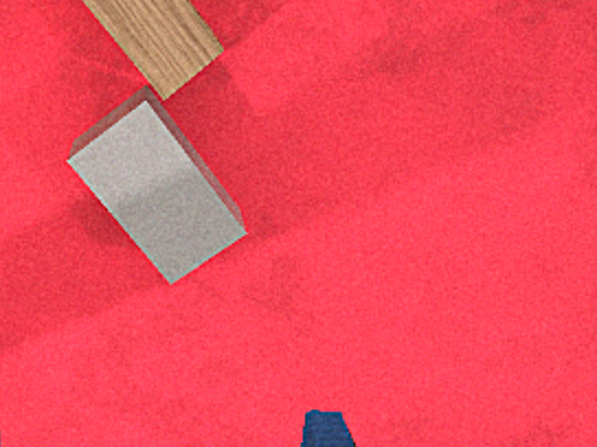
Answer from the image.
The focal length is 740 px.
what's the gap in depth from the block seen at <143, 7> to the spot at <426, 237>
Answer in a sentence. How much farther the spot at <426, 237> is than the block seen at <143, 7> from the camera: 9.5 cm.
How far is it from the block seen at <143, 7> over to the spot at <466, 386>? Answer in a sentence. A straight line from the block seen at <143, 7> to the spot at <466, 386> would be 25.9 cm long.
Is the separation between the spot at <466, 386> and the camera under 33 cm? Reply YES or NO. NO
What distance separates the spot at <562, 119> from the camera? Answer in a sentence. Seen from the camera, the spot at <562, 119> lies at a depth of 36.2 cm.
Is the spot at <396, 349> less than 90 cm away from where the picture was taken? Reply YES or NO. YES
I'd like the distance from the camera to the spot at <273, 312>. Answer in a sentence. In this image, the depth of the spot at <273, 312> is roughly 37.3 cm.
